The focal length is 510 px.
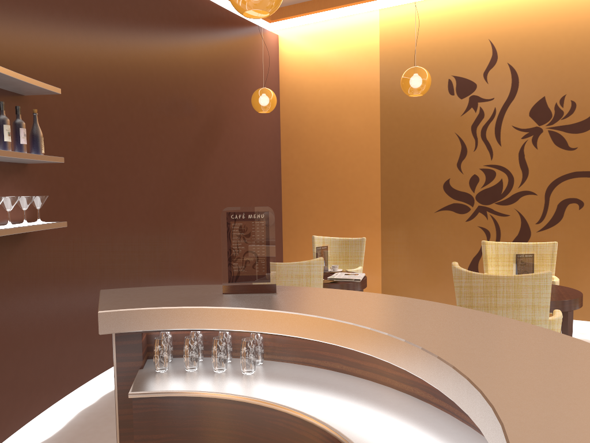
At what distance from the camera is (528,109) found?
575cm

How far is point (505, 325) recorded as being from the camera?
180 centimetres

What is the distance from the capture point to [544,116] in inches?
223

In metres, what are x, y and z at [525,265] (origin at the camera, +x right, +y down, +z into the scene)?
(2.02, 0.39, 4.48)

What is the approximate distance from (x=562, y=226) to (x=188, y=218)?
4.12 meters

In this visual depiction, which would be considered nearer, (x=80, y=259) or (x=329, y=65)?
(x=80, y=259)

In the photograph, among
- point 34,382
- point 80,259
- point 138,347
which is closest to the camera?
point 138,347

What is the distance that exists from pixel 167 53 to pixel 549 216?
14.7 feet

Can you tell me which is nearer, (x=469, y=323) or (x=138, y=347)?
(x=469, y=323)

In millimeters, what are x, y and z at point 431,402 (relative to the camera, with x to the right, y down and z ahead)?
(485, 642, 1809)

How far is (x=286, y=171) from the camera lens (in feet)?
24.2

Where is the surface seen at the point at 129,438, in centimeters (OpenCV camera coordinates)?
(-73, 96, 225)

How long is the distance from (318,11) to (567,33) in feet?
9.50

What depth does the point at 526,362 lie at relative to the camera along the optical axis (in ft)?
4.65

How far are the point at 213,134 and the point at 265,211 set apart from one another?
12.4 feet

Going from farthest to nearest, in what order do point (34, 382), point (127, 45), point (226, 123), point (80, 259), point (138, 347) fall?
point (226, 123) > point (127, 45) > point (80, 259) > point (34, 382) > point (138, 347)

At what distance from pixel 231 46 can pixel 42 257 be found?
3.81 m

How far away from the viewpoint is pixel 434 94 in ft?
20.5

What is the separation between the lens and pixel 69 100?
3852mm

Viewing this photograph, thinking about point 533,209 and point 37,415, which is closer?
point 37,415

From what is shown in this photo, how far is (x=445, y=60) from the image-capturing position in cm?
617

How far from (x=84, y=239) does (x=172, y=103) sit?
190 cm

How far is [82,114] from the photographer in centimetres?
400
